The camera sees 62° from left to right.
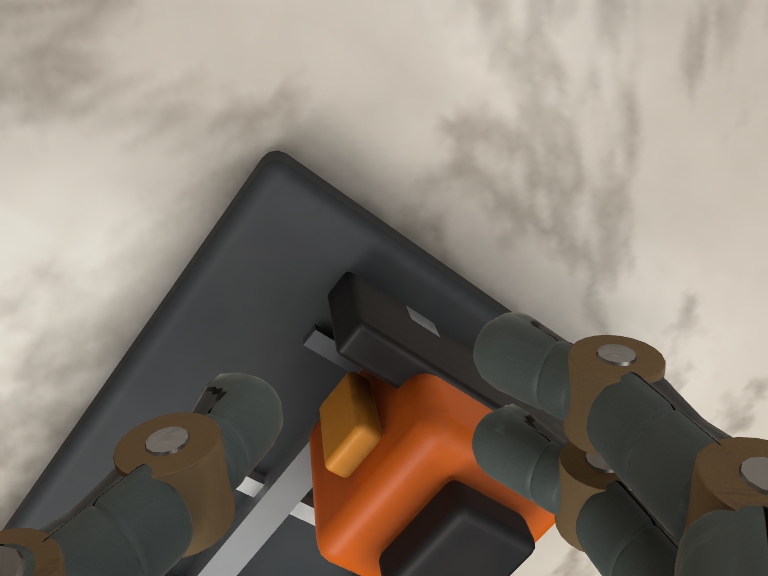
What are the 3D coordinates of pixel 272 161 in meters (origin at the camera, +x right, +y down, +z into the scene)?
(-0.030, -0.034, 0.174)

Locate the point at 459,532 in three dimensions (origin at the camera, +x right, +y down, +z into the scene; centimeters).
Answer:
(1.6, 5.3, 14.1)

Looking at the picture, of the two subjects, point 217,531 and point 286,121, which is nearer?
point 217,531

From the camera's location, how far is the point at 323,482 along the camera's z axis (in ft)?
0.56

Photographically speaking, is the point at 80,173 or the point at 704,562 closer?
the point at 704,562

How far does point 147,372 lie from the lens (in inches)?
7.45

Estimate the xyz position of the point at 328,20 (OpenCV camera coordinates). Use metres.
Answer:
(-0.015, -0.073, 0.177)

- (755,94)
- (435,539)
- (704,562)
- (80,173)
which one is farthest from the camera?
(755,94)

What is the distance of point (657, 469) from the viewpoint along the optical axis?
0.08 meters

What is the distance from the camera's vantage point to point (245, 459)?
10.2 centimetres

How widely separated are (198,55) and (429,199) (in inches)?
3.10

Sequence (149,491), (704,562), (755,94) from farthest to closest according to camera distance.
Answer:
1. (755,94)
2. (149,491)
3. (704,562)

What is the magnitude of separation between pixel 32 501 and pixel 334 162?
5.64 inches

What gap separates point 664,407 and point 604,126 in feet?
0.46

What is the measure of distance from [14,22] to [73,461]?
0.13 metres

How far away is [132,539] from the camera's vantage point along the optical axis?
0.08 metres

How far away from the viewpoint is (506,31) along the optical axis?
185mm

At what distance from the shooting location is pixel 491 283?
218 millimetres

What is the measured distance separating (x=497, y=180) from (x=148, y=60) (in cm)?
10.7

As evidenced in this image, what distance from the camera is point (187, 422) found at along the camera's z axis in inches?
3.93

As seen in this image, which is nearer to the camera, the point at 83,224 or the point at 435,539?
the point at 435,539

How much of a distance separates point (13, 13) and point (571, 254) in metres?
0.18

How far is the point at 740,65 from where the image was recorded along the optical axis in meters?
0.20
